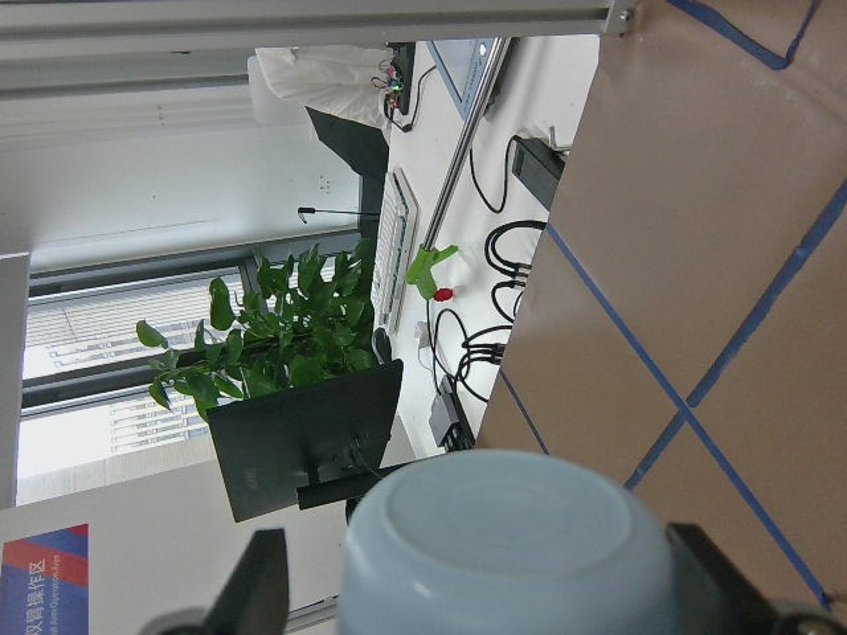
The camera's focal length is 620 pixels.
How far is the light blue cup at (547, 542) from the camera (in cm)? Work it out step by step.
Actual span ≈ 5.8 cm
Endpoints: (347, 542), (667, 542)
Span in the image = 667 - 347 = 320 px
Distance from the camera = focal length · actual span / span in the image = 620 · 5.8 / 320 = 11.2 cm
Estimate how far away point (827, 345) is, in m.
0.364
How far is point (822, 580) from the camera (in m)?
0.398
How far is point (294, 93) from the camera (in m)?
1.514
